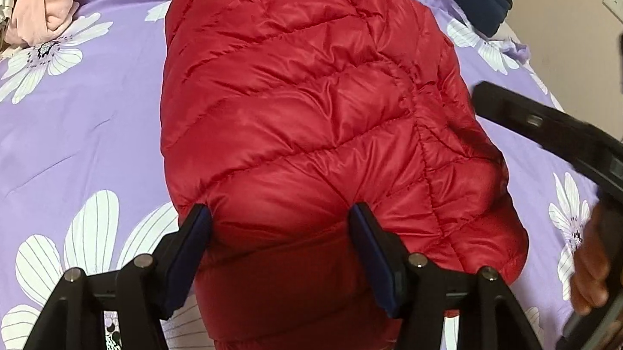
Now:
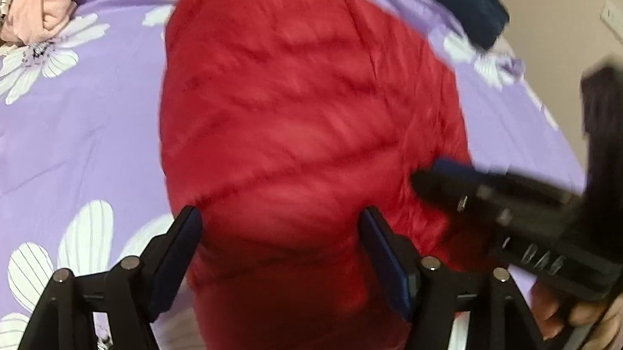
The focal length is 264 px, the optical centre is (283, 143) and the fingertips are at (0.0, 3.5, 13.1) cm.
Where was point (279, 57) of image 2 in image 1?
[274, 40]
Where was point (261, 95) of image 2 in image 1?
[256, 80]
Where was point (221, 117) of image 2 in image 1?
[218, 102]
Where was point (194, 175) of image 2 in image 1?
[192, 161]
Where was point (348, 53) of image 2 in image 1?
[345, 30]
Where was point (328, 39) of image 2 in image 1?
[322, 18]
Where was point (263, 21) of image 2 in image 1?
[257, 5]
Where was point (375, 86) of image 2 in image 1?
[374, 60]
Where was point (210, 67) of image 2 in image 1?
[206, 55]
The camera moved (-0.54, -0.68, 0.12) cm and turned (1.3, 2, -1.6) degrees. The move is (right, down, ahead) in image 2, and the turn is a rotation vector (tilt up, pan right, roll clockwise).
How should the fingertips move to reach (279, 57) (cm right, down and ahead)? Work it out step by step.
Match in image 1: (274, 40)
Lens distortion: small
Corrected for the turn = (274, 40) rotated by (-1.3, -2, 1.6) degrees = (268, 46)
Parallax in x = 268 - 279 = -11 px
Pixels from centre = 268 - 283 = -15 px
Depth = (focal length * move right - pixels from centre * move ahead) / parallax = (264 * (-0.54) - (-15) * 0.12) / (-11) = (-142.56 - (-1.8)) / (-11) = -140.76 / (-11) = 12.8 cm
Right of the camera = (x - centre x) * depth / focal length = (279 - 283) * 12.8 / 264 = -0.2 cm
Down from the camera = (y - centre y) * depth / focal length = (57 - 143) * 12.8 / 264 = -4.2 cm
Offset = (right, down, depth) - fingertips = (-0.2, -4.2, 12.8) - (0.0, 3.5, 13.1) = (-0.2, -7.7, -0.3) cm
Between the fingers? no
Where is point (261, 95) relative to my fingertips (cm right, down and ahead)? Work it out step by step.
Match in image 1: (256, 80)
Lens distortion: small
Corrected for the turn = (256, 80) rotated by (-1.3, -2, 1.6) degrees = (249, 85)
Parallax in x = 249 - 261 = -12 px
Pixels from centre = 249 - 283 = -34 px
Depth = (focal length * move right - pixels from centre * move ahead) / parallax = (264 * (-0.54) - (-34) * 0.12) / (-12) = (-142.56 - (-4.08)) / (-12) = -138.48 / (-12) = 11.5 cm
Right of the camera = (x - centre x) * depth / focal length = (261 - 283) * 11.5 / 264 = -1.0 cm
Down from the camera = (y - centre y) * depth / focal length = (95 - 143) * 11.5 / 264 = -2.1 cm
Offset = (right, down, depth) - fingertips = (-1.0, -2.1, 11.5) - (0.0, 3.5, 13.1) = (-1.0, -5.6, -1.6) cm
Between the fingers? no
